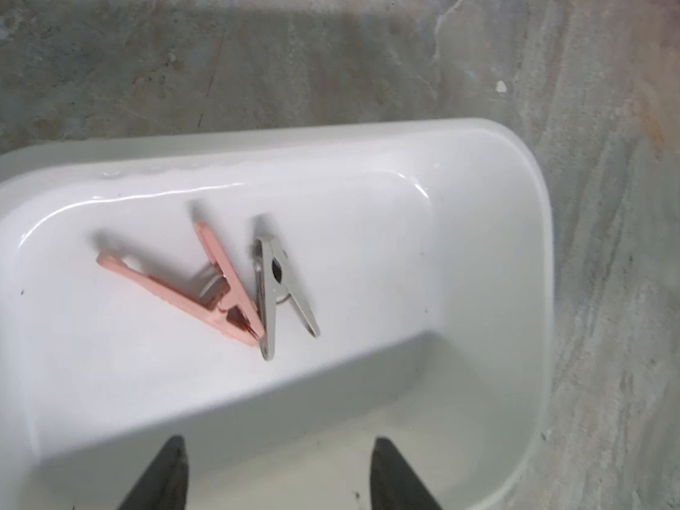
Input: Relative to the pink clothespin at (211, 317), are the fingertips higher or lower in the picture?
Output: lower
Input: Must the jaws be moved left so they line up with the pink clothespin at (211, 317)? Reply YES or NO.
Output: YES
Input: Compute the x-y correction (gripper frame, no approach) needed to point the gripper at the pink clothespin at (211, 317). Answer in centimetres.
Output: 3.1 centimetres to the left, 3.3 centimetres down
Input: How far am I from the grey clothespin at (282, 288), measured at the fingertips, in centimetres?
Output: 10.9 centimetres
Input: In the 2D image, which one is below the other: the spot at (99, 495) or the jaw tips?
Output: the spot at (99, 495)
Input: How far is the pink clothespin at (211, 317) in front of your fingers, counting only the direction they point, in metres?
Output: 0.085 metres
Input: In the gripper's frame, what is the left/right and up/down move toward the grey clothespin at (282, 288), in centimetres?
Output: 0.1 centimetres to the right, 3.3 centimetres down
